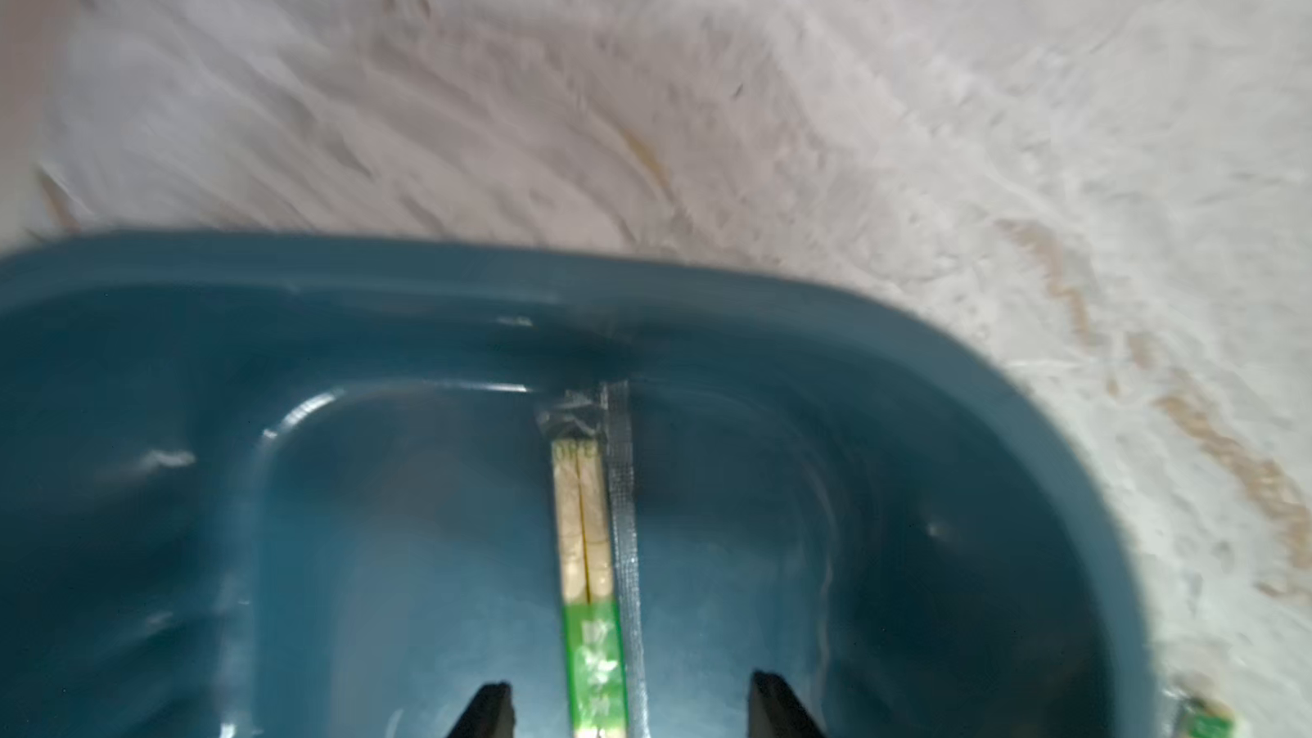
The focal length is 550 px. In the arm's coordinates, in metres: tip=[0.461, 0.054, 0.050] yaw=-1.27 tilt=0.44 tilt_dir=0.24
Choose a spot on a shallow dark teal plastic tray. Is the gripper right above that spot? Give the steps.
Shallow dark teal plastic tray: pixel (210, 549)
Spot straight below the gripper: (627, 620)
Offset right in the picture ~ -0.093 m
Offset up in the picture ~ 0.017 m
Picture right, in the arm's axes = (cos(yaw), sin(yaw)) = (cos(-1.27), sin(-1.27)) = (0.296, -0.955)
Picture up, in the arm's axes = (-sin(yaw), cos(yaw)) = (0.955, 0.296)
Move = offset right * picture right + offset up * picture up = -0.093 * (0.296, -0.955) + 0.017 * (0.955, 0.296) = (-0.011, 0.094) m
Goal = tip + move = (0.461, 0.054) + (-0.011, 0.094) = (0.450, 0.148) m
Distance to move = sqrt((-0.011)**2 + 0.094**2) = 0.095 m
Lined up (within 0.02 m)? 0.095 >= 0.02, so no
